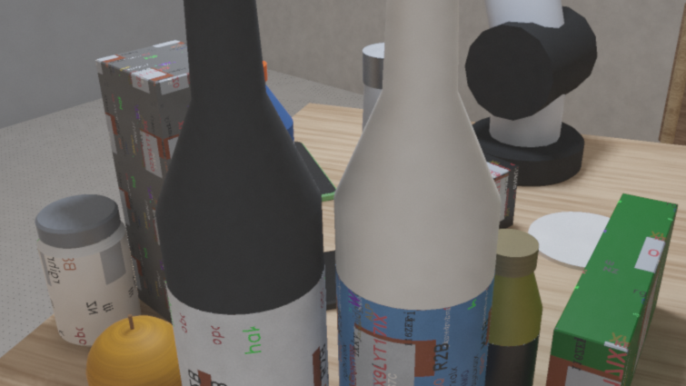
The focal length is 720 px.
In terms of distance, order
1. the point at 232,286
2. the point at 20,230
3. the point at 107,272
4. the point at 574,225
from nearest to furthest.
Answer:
the point at 232,286 → the point at 107,272 → the point at 574,225 → the point at 20,230

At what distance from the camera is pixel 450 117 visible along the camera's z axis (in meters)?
0.298

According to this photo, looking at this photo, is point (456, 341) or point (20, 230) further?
point (20, 230)

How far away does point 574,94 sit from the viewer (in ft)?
9.278

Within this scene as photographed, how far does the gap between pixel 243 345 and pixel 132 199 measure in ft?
0.793

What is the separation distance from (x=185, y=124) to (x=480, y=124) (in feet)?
1.820

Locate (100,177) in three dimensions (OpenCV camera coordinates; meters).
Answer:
(-0.945, -0.060, 2.798)

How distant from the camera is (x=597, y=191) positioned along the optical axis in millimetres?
737

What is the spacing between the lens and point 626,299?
1.378 ft

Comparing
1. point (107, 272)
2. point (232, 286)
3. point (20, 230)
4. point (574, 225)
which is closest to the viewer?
point (232, 286)

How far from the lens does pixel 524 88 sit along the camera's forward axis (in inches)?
27.85

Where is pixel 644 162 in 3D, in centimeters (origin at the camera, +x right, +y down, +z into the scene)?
(33.1, -3.4, 79.7)

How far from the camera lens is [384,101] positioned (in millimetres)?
303

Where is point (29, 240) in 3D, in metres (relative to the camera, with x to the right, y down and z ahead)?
(-1.040, 0.157, 2.378)

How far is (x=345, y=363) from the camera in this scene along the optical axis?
1.164 ft

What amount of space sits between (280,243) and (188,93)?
196 mm

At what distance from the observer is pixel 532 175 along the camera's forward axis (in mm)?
739

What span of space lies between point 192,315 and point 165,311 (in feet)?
0.803

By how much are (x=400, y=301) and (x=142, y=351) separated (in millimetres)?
199

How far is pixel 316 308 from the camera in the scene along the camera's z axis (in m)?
0.338

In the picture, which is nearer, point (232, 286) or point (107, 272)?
point (232, 286)

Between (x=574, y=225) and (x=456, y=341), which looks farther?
(x=574, y=225)

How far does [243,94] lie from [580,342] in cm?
23.0
